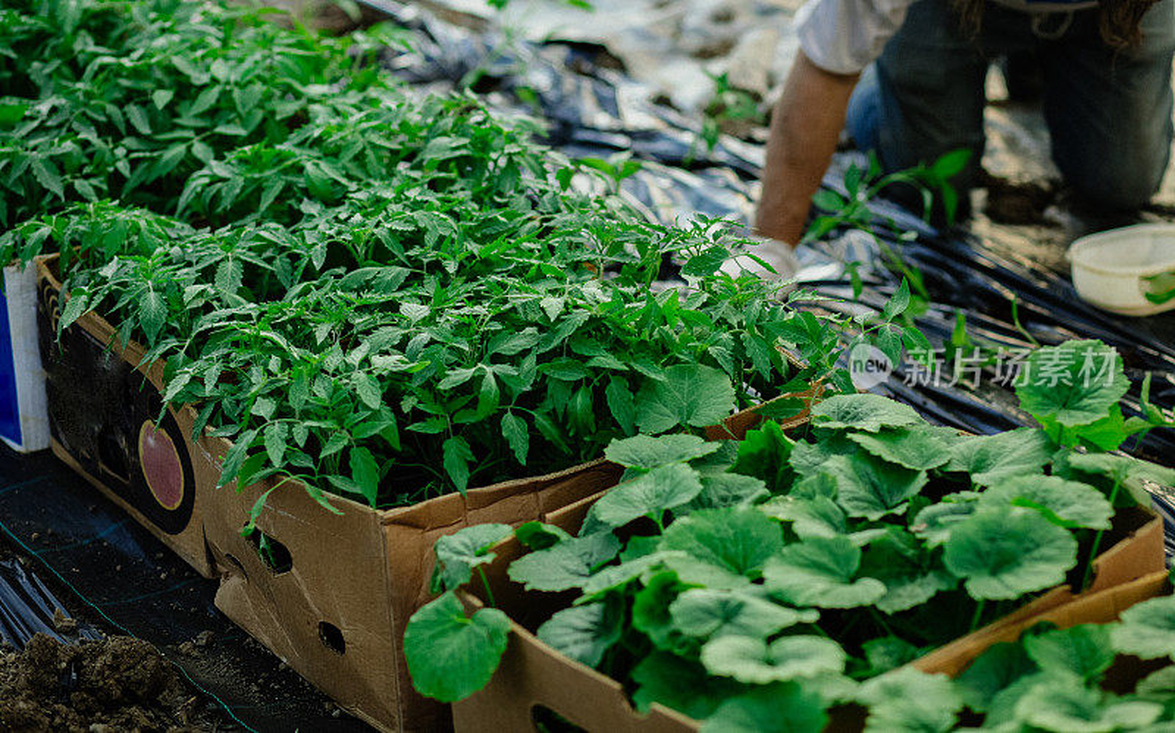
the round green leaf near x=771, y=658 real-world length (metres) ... 0.11
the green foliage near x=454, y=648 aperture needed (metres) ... 0.08
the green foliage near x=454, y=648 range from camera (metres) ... 1.35
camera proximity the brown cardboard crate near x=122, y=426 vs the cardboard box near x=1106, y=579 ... cardboard box
